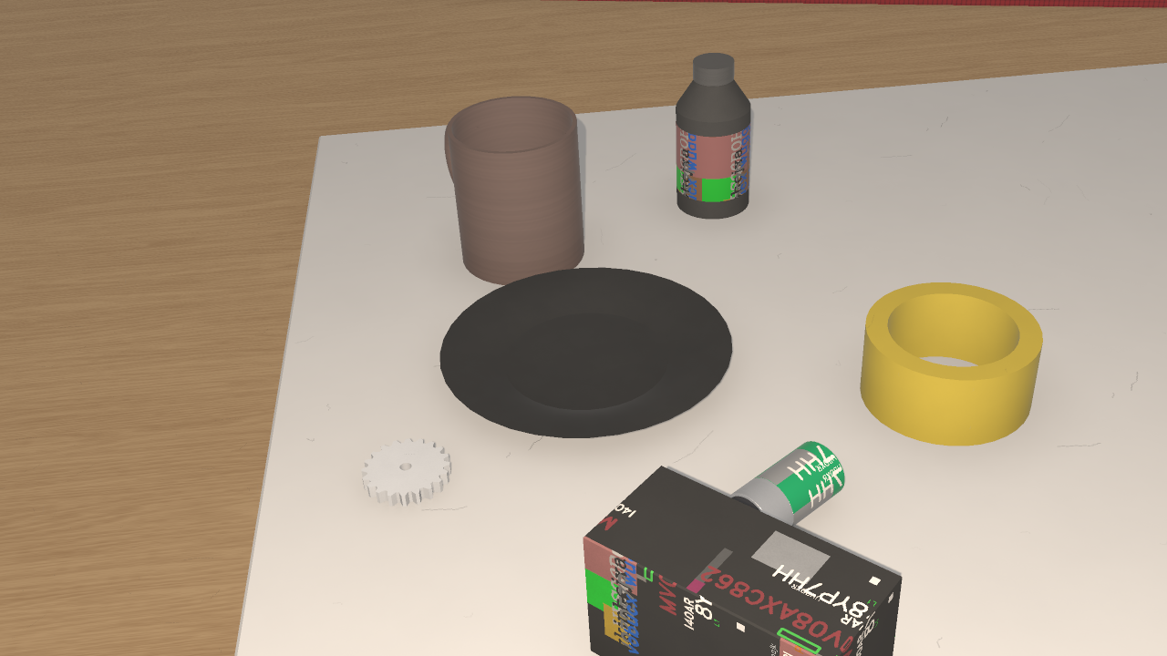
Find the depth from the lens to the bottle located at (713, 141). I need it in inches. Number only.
37.8

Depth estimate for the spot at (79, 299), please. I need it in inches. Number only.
97.1

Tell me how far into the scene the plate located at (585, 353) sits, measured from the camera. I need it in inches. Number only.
33.7

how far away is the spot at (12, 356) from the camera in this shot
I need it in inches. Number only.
91.4

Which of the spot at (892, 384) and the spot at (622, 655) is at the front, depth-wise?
spot at (622, 655)

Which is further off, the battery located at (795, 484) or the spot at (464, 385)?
spot at (464, 385)

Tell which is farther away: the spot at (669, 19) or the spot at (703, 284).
spot at (669, 19)

